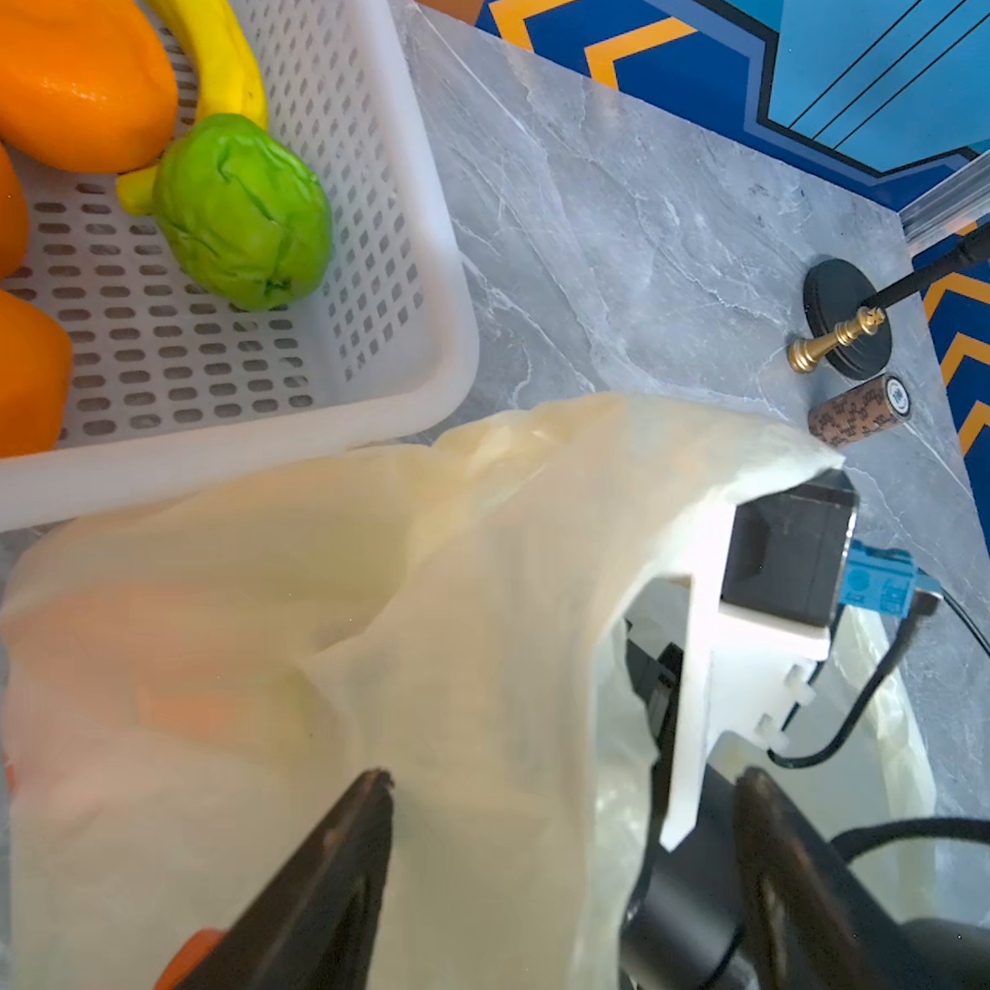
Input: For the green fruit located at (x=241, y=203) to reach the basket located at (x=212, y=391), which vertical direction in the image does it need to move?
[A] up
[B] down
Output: [B] down
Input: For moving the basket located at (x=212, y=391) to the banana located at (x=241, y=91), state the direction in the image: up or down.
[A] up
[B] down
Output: [A] up
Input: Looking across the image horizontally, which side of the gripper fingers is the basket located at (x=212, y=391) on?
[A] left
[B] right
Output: [A] left
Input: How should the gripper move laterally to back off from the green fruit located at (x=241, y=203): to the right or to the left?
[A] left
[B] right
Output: [B] right
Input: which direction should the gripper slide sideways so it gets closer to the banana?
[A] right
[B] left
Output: [B] left
